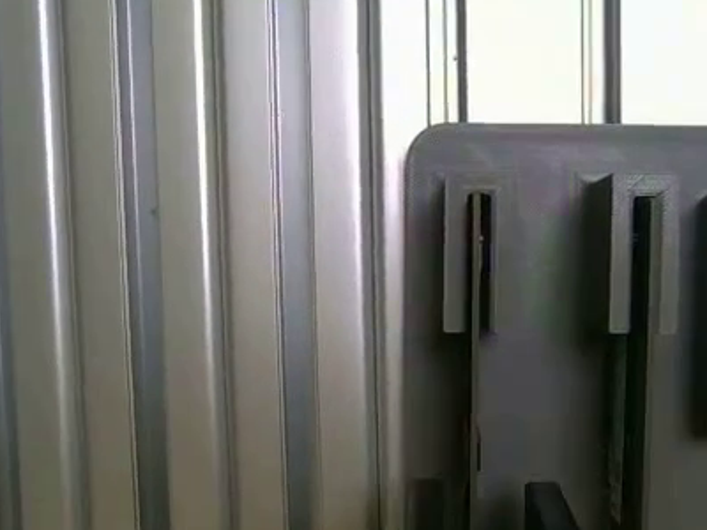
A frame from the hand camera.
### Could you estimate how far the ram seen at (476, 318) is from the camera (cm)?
15.2 centimetres

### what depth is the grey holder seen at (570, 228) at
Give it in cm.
17.0 centimetres

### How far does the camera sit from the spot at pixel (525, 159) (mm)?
172 millimetres

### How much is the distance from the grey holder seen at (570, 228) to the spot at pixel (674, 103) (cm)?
4.4 centimetres

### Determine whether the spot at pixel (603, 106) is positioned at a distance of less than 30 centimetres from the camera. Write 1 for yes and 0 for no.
1

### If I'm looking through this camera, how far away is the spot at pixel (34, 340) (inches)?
7.6 inches

